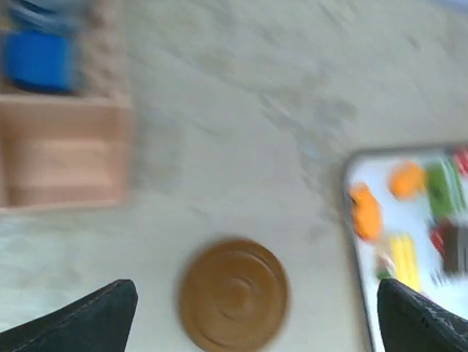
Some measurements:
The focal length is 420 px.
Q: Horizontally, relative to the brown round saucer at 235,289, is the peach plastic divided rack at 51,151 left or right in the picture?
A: left
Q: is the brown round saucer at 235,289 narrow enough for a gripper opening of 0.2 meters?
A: Yes
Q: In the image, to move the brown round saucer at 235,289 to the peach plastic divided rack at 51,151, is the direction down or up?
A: up
